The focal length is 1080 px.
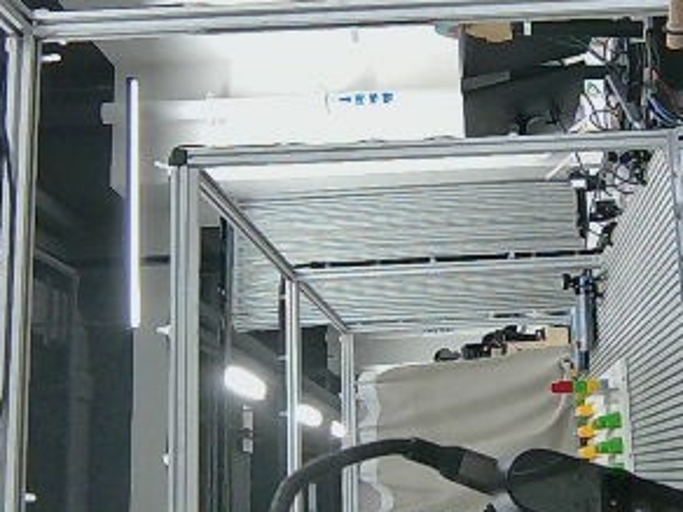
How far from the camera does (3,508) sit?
136.0cm

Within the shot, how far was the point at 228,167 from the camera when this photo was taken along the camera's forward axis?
209.3 cm

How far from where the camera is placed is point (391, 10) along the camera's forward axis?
1405mm

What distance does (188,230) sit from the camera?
2.06 m

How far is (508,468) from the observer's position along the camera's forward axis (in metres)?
0.34

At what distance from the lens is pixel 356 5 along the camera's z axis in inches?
55.43
